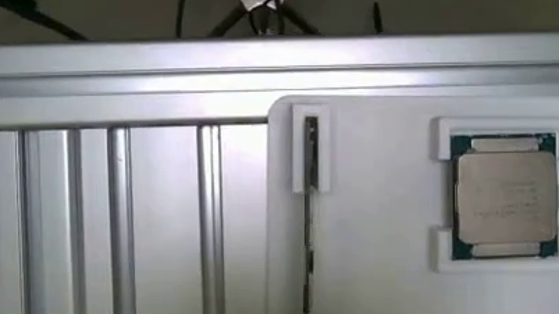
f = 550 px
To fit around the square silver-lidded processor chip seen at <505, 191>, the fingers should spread 1.6 in.
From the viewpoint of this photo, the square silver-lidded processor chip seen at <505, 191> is 8.9 in away.
